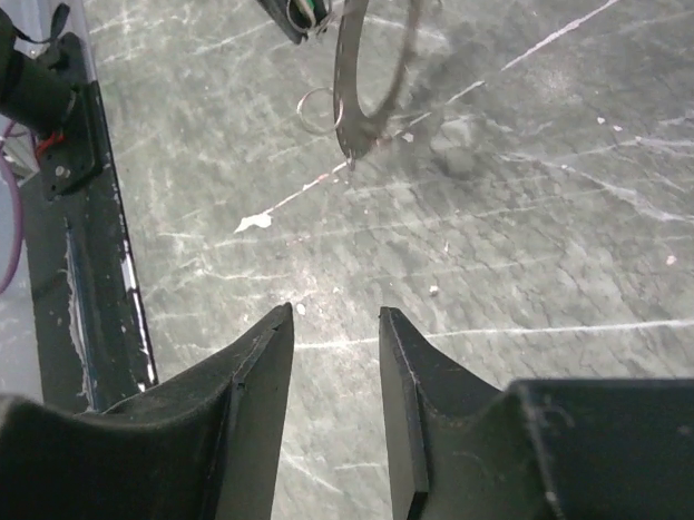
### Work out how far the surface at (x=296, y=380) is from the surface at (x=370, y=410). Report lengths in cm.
The distance is about 5.6 cm.

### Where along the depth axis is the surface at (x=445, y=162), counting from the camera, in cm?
About 32.4 cm from the camera.

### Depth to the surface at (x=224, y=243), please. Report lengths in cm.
Roughly 38.4 cm.

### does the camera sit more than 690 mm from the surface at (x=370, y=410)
Nope

